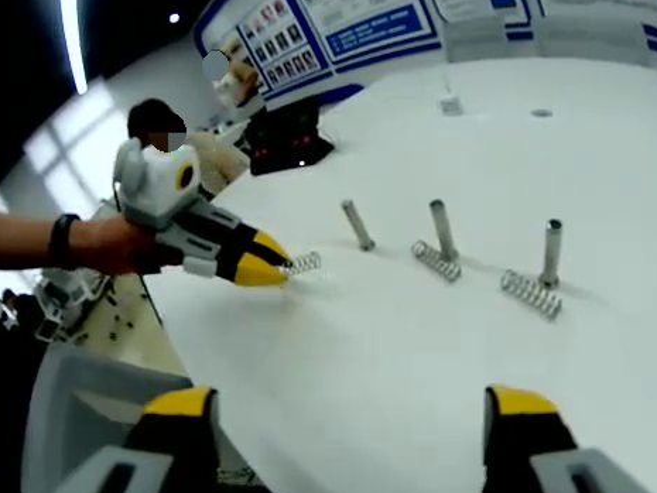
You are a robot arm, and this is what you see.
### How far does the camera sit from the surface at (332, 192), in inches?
17.4 inches

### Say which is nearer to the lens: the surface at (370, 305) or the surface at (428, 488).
The surface at (428, 488)

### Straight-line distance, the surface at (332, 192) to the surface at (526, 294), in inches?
12.5 inches

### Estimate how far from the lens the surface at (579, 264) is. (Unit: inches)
6.8 inches

